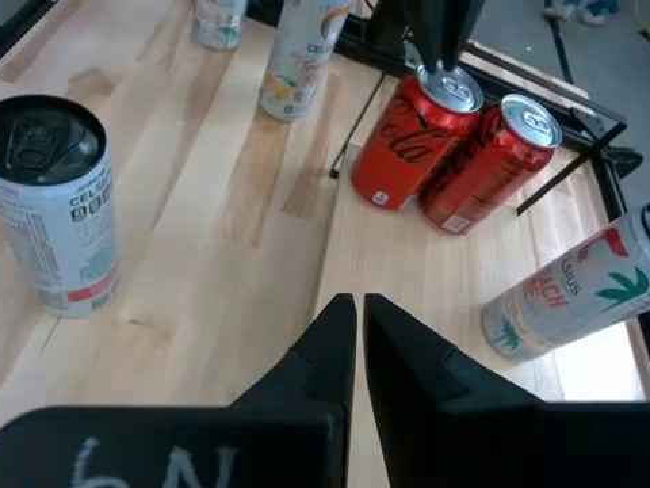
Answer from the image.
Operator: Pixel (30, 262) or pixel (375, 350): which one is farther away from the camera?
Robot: Pixel (30, 262)
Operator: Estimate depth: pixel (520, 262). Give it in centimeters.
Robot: 43.1 centimeters
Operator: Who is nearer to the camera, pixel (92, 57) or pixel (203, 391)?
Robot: Pixel (203, 391)
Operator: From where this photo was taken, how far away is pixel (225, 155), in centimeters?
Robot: 43.2 centimeters
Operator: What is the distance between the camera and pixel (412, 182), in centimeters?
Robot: 36.2 centimeters
